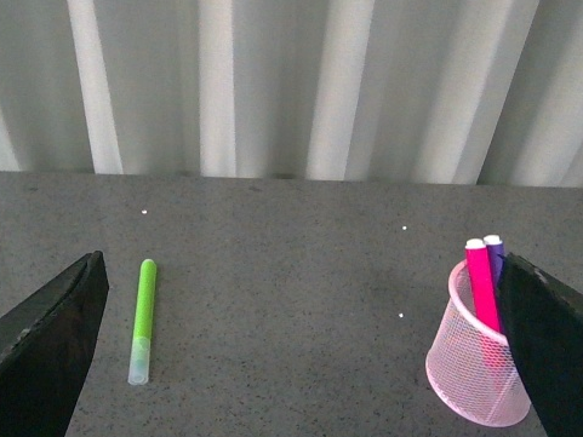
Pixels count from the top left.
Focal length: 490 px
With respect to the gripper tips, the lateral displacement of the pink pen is six inches to the right.
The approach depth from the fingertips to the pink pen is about eight inches.
